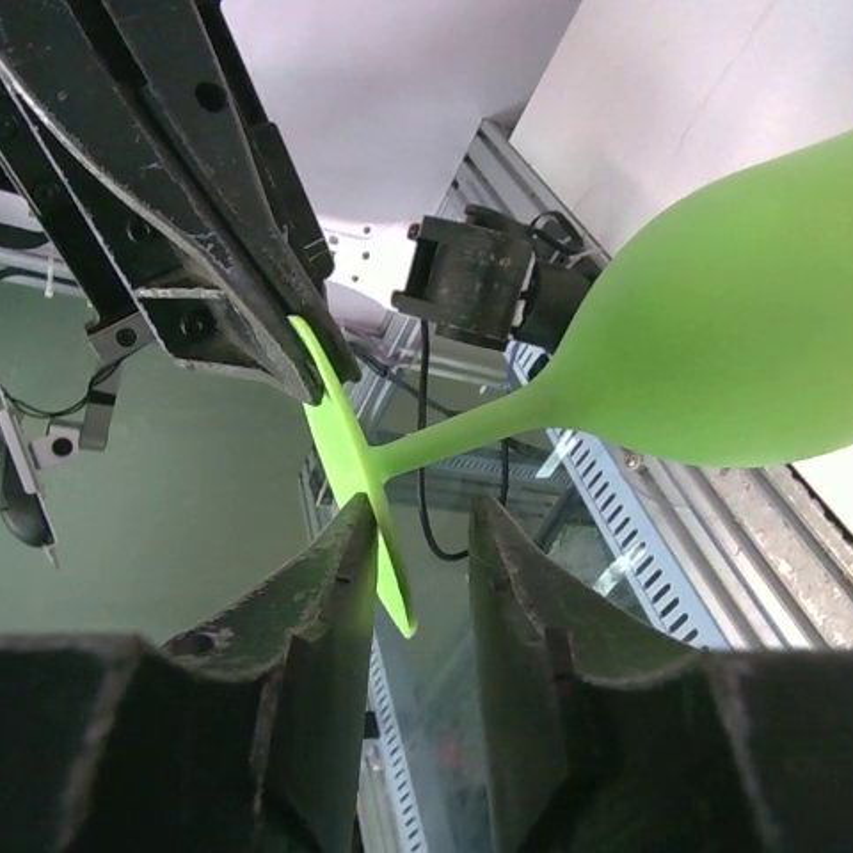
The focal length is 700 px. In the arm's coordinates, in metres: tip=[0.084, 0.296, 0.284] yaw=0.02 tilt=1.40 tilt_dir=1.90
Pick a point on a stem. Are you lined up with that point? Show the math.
Stem: pixel (518, 413)
Spot straight below the gripper: right of the image
Offset right in the image ≈ 0.006 m, ignoring height (the point only appears left of the landing spot because of the viewpoint)
Offset up in the image ≈ 0.023 m
Image right, in the arm's axes = (cos(yaw), sin(yaw)) = (cos(0.02), sin(0.02)) = (1.000, 0.020)
Image up, in the arm's axes = (-sin(yaw), cos(yaw)) = (-0.020, 1.000)
Move = offset right · image right + offset up · image up = 0.006 · (1.000, 0.020) + 0.023 · (-0.020, 1.000) = (0.006, 0.023) m
Goal = tip + move = (0.084, 0.296) + (0.006, 0.023) = (0.090, 0.319) m
Length of the move = √(0.006² + 0.023²) = 0.024 m
Lined up (within 0.02 m)? 0.024 ≥ 0.02, so no
